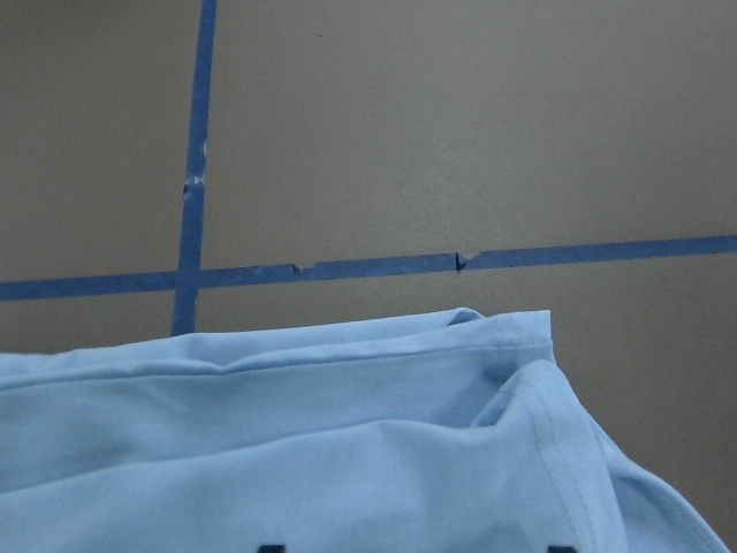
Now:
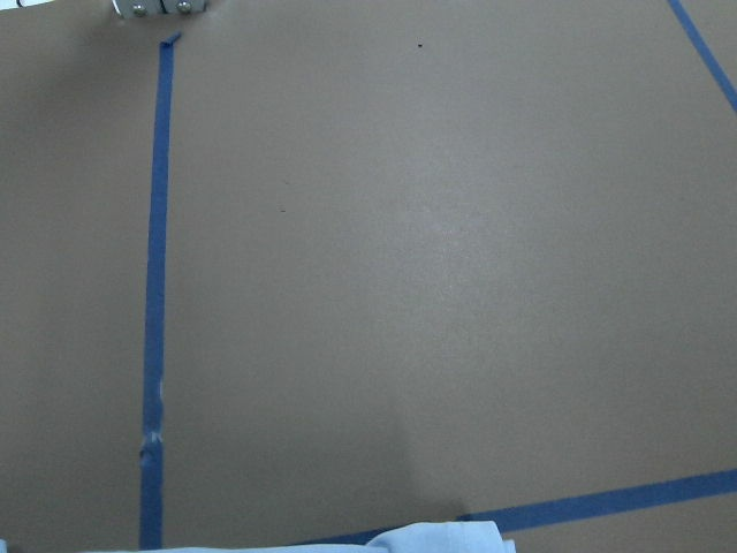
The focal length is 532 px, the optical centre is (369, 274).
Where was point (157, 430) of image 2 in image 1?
[199, 176]
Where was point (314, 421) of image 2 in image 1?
[347, 179]
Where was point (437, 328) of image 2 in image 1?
[462, 124]
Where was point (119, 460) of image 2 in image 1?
[162, 194]
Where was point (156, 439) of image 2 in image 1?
[198, 182]
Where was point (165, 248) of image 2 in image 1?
[212, 53]
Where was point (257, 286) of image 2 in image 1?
[296, 84]
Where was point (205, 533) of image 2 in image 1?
[242, 250]
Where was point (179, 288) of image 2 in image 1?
[223, 81]
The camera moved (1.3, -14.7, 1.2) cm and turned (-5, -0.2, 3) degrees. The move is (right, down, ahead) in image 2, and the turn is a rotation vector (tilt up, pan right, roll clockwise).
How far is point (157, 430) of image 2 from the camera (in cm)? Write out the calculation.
Same point in image 1: (199, 176)
Lens distortion: small
With the camera's turn undone = (199, 176) rotated by (5, 0.2, -3) degrees = (192, 136)
Shift in y = 136 - 430 = -294 px
Pixels from centre = 136 - 274 = -138 px
Depth = (focal length * move down - pixels from centre * move ahead) / shift = (532 * (-14.7) - (-138) * 1.2) / (-294) = (-7820.4 - (-165.6)) / (-294) = -7654.8 / (-294) = 26.0 cm
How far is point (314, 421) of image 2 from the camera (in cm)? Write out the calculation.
Same point in image 1: (347, 179)
Lens distortion: small
With the camera's turn undone = (347, 179) rotated by (5, 0.2, -3) degrees = (342, 132)
Shift in y = 132 - 421 = -289 px
Pixels from centre = 132 - 274 = -142 px
Depth = (focal length * move down - pixels from centre * move ahead) / shift = (532 * (-14.7) - (-142) * 1.2) / (-289) = (-7820.4 - (-170.4)) / (-289) = -7650 / (-289) = 26.5 cm
